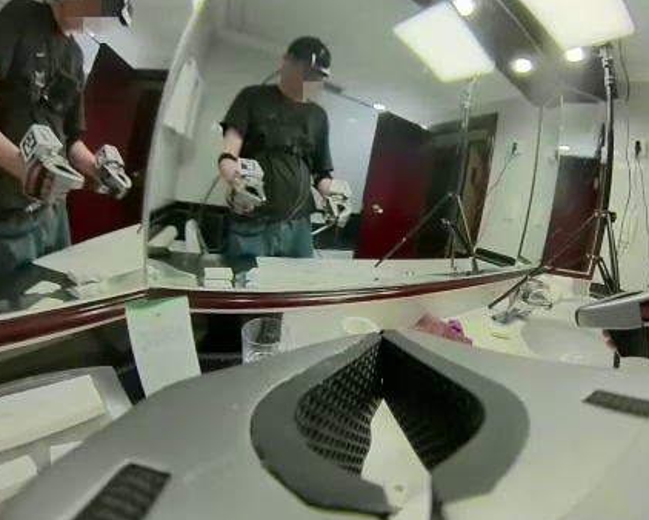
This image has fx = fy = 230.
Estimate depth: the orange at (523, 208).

This photo doesn't show any orange.

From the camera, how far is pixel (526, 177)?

109.3 centimetres

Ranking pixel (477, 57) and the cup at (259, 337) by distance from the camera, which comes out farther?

pixel (477, 57)

